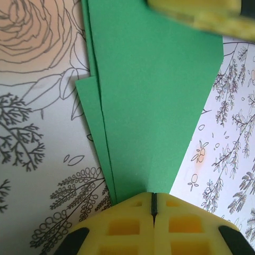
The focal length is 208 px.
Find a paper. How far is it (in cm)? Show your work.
Pixel: (153, 106)
Edges: (153, 11), (175, 177)
Size in pixels = √((175 − 153)² + (177 − 11)²) = 167 px
Real size ≈ 8.0 cm
Depth = focal length × real size ÷ size in pixels = 208 × 8.0 ÷ 167 = 10.0 cm
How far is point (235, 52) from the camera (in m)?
0.149
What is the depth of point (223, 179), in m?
0.148
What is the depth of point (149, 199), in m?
0.082
